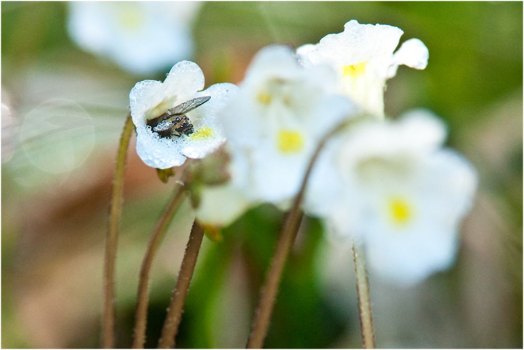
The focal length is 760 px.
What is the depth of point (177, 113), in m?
0.064
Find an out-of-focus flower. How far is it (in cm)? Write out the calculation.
Pixel: (279, 124)
Edges: (241, 210), (301, 66)
Size in pixels = sqrt((301 - 241)^2 + (210 - 66)^2) = 156 px
Physical size: about 1.3 cm
Depth = focal length * physical size / size in pixels = 760 * 1.3 / 156 = 6.3 cm
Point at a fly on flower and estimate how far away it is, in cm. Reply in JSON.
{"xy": [176, 119], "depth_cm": 6.4}
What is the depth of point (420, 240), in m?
0.066
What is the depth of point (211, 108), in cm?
6.5
